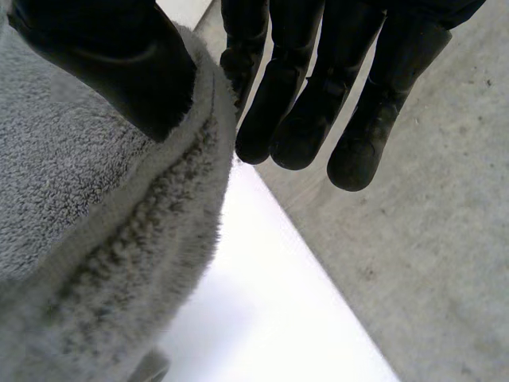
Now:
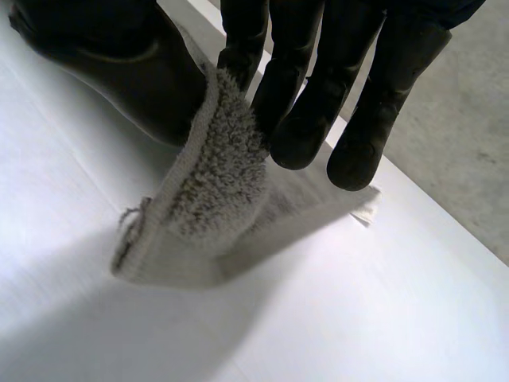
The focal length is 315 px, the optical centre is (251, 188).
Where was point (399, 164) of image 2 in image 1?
[381, 348]
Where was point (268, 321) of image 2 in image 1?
out of view
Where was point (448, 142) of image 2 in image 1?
[433, 344]
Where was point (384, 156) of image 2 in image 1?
[367, 334]
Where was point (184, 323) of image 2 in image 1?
out of view
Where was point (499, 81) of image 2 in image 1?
[487, 302]
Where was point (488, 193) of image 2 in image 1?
out of view
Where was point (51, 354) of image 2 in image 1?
out of view
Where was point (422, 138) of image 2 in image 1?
[407, 330]
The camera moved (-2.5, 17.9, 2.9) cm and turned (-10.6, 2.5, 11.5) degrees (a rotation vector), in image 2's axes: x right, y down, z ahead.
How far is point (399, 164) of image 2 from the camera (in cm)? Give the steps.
Match in image 1: (381, 348)
Lens distortion: small
Without the rotation = (381, 348) rotated by (10.6, -2.5, -11.5) degrees = (379, 254)
Disparity in y = 254 - 164 = 90 px
Pixels from centre = 254 - 188 = 66 px
Depth = (focal length × move down - pixels from centre × move ahead) / disparity = (315 × 17.9 - 66 × 2.9) / 90 = (5638.5 - 191.4) / 90 = 5447.1 / 90 = 60.5 cm
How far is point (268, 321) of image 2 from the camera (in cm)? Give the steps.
Match in image 1: out of view, so can't triangulate
Depth by eye ≈ 26.5 cm
